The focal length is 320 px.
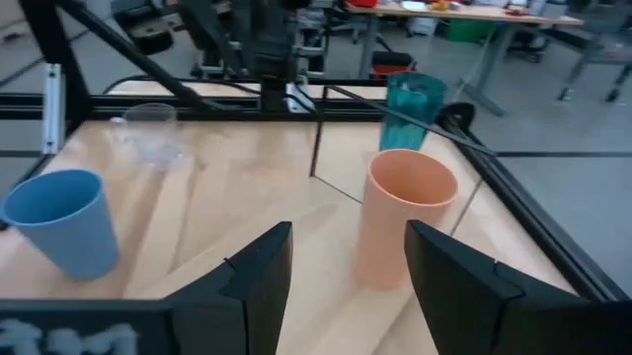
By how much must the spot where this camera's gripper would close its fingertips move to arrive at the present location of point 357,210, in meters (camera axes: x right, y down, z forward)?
(0.041, 0.022, 0.303)

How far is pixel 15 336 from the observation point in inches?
1.39

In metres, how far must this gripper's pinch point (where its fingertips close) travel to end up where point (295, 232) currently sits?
0.27

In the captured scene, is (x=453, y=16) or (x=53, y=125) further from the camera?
(x=453, y=16)

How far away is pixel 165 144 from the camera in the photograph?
19.50 inches

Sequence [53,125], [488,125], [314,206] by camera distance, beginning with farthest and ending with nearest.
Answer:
[488,125] > [53,125] > [314,206]

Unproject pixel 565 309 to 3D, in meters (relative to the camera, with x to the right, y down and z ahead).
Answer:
(0.036, 0.019, 0.046)

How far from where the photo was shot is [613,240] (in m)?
1.65

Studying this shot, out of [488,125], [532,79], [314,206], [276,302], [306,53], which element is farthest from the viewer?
[532,79]

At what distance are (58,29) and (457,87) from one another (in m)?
3.14

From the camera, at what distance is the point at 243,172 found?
52.2 cm

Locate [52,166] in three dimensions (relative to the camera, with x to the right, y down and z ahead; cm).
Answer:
(-41.3, -2.1, 49.4)

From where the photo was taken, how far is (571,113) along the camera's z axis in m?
2.85

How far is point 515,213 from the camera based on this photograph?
488mm

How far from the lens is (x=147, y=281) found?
0.36 metres

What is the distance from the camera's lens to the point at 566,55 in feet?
13.54

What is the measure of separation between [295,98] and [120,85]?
0.39m

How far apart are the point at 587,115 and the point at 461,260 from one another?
12.145ft

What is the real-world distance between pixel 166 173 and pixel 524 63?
4.54 meters

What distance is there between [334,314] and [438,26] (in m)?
4.72

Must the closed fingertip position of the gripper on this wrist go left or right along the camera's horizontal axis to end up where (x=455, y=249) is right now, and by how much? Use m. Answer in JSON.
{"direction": "right", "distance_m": 0.024}

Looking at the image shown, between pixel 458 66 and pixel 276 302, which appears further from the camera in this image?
pixel 458 66

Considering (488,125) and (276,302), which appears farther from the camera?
(488,125)

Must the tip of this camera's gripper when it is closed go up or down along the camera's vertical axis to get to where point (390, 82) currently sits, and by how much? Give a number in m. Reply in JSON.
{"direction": "up", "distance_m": 0.168}

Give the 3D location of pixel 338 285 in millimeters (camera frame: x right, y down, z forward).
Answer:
(21, 108, 325)

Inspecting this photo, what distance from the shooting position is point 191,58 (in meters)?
2.97

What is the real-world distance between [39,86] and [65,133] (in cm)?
257.4
